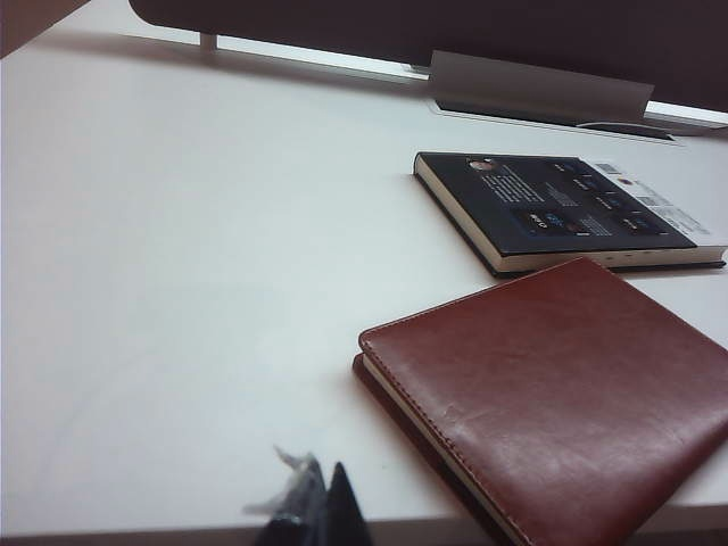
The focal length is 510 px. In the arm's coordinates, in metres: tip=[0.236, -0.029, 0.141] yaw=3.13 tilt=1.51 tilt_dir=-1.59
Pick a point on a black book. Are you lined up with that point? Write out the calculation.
Black book: pixel (531, 213)
Going straight down, the gripper lands: below the image
Error right in the image ~ 0.154 m
Error up in the image ~ 0.343 m
Image right, in the arm's axes = (cos(yaw), sin(yaw)) = (cos(3.13), sin(3.13)) = (-1.000, 0.012)
Image up, in the arm's axes = (-sin(yaw), cos(yaw)) = (-0.012, -1.000)
Move = error right * image right + error up * image up = 0.154 * (-1.000, 0.012) + 0.343 * (-0.012, -1.000) = (-0.158, -0.341) m
Goal = tip + move = (0.236, -0.029) + (-0.158, -0.341) = (0.078, -0.370) m
Distance to move = sqrt((-0.158)**2 + (-0.341)**2) = 0.376 m
Lined up (within 0.02 m)? 0.376 >= 0.02, so no
